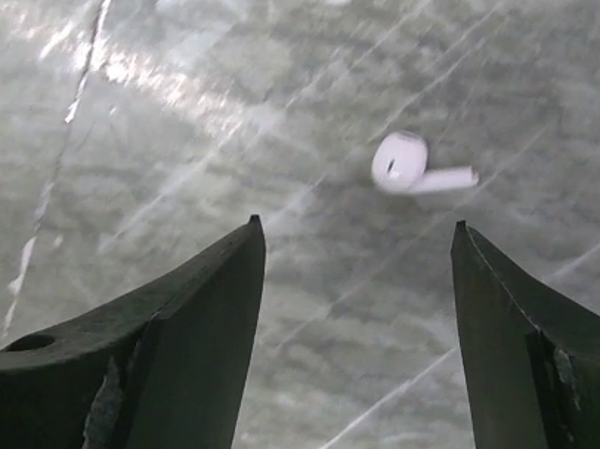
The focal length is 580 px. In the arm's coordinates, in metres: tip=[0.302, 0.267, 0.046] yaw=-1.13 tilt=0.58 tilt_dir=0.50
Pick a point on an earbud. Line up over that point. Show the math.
Earbud: at (399, 164)
Spot straight below the gripper: (364, 196)
Error right in the image ≈ 0.011 m
Error up in the image ≈ 0.010 m
Image right, in the arm's axes = (cos(yaw), sin(yaw)) = (cos(-1.13), sin(-1.13)) = (0.427, -0.904)
Image up, in the arm's axes = (-sin(yaw), cos(yaw)) = (0.904, 0.427)
Move = error right × image right + error up × image up = 0.011 × (0.427, -0.904) + 0.010 × (0.904, 0.427) = (0.014, -0.006) m
Goal = tip + move = (0.302, 0.267) + (0.014, -0.006) = (0.316, 0.261) m
Distance to move = √(0.014² + (-0.006)²) = 0.015 m
Lined up already (within 0.02 m)? 0.015 < 0.02, so yes
